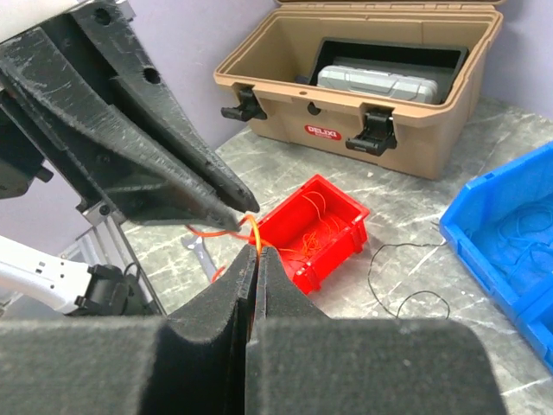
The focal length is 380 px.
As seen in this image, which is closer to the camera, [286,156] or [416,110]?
[416,110]

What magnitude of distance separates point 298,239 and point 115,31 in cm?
50.5

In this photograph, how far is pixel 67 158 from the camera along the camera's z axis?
7.40 inches

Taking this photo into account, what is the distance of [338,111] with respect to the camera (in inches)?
22.43

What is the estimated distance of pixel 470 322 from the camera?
0.488 m

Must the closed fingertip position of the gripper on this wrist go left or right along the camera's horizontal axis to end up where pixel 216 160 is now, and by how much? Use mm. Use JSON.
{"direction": "left", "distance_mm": 21}

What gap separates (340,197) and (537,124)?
0.368m

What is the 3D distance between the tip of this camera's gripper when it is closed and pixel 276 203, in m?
0.563

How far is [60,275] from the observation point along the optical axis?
1.662 feet

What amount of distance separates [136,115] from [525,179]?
20.29 inches

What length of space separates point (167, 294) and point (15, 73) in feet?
1.860

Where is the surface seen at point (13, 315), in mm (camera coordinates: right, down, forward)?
(-541, 221, 760)

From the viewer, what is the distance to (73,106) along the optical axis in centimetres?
16.1

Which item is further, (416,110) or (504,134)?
(504,134)

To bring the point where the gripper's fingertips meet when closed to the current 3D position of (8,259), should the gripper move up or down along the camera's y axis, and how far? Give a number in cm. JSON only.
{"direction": "down", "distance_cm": 4.8}

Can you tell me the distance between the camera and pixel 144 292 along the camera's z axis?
690 millimetres

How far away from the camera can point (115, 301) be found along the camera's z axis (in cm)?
55.2

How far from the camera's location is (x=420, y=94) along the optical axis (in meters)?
0.567

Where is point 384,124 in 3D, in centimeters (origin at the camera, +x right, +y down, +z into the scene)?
(15.5, -11.8, 53.6)

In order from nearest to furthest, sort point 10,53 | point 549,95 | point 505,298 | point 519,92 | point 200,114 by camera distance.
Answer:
1. point 10,53
2. point 505,298
3. point 549,95
4. point 519,92
5. point 200,114

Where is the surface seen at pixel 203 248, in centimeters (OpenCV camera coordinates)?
(-13.7, 7.7, 70.3)

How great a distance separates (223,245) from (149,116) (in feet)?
1.752

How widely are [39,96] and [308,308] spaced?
147 mm

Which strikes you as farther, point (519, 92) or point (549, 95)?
point (519, 92)

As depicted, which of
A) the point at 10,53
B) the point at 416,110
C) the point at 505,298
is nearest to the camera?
the point at 10,53

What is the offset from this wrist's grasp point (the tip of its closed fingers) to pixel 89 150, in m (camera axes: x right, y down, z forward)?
(-0.083, -0.045, 0.029)

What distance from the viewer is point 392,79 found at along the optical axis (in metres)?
0.591
